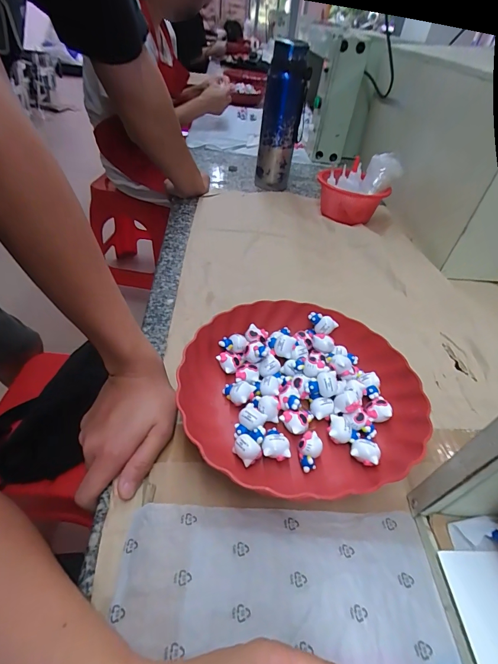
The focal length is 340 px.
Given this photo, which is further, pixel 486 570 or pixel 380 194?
pixel 380 194

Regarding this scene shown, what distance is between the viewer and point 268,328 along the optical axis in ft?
1.432

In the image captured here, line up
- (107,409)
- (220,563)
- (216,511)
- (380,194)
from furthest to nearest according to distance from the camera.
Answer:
(380,194) > (107,409) > (216,511) > (220,563)

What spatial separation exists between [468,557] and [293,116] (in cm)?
81.7

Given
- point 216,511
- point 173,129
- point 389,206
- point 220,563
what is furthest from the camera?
point 389,206

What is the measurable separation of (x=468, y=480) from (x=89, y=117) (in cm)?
151.5

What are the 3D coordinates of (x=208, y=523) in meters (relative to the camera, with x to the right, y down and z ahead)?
(-0.032, 0.152, 0.270)

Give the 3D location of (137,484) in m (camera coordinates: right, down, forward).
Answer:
(-0.095, 0.130, 0.291)

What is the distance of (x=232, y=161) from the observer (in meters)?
1.020

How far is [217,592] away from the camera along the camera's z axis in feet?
0.783

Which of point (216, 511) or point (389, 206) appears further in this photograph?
point (389, 206)

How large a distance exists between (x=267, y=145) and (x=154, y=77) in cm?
37.9

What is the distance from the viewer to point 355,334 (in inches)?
16.60

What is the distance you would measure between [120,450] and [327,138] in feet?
3.417

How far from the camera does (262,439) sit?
1.024 ft

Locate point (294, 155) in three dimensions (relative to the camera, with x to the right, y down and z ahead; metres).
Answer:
(0.142, -0.549, 1.058)

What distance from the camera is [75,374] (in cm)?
63.6

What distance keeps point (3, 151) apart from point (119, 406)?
0.696 ft

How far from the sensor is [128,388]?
32.5 cm

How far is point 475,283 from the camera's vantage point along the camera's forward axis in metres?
0.621

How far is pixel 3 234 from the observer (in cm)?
25.9

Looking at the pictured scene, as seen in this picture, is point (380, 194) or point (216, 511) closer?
point (216, 511)

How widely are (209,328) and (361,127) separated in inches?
40.50
